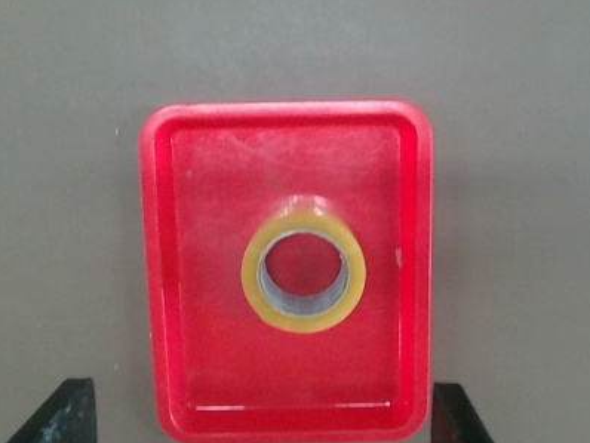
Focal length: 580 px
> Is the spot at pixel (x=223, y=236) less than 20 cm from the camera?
no
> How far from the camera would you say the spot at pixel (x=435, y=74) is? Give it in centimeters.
52.9 cm or so.
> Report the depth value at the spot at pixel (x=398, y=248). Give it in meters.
I'd say 0.564 m.
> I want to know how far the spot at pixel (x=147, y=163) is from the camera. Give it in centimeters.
It's 52.1 cm away.
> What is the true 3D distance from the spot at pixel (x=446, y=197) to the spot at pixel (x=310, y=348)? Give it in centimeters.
Approximately 20.3 cm.
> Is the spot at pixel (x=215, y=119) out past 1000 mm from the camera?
no
